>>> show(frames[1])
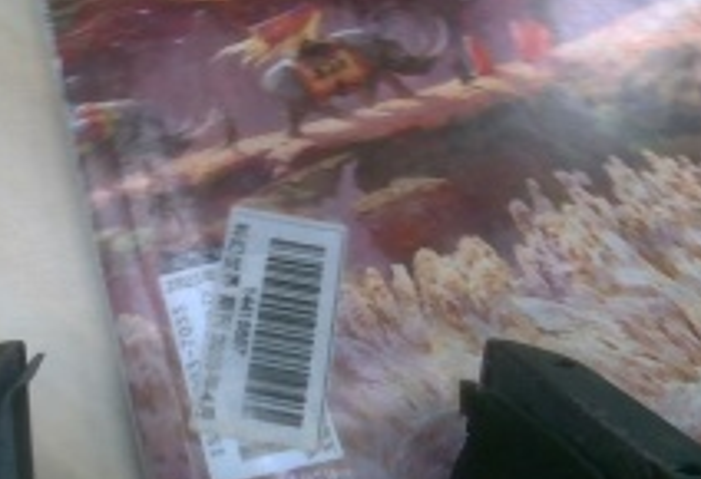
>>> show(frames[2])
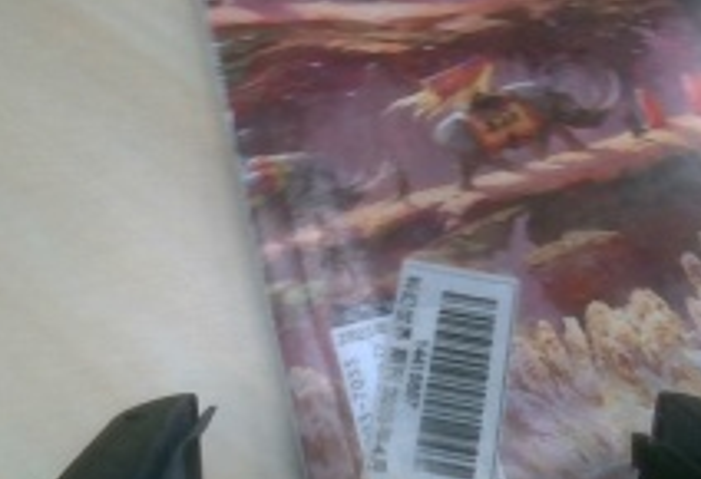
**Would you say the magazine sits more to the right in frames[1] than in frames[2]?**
No.

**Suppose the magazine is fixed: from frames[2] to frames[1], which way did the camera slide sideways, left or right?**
Right.

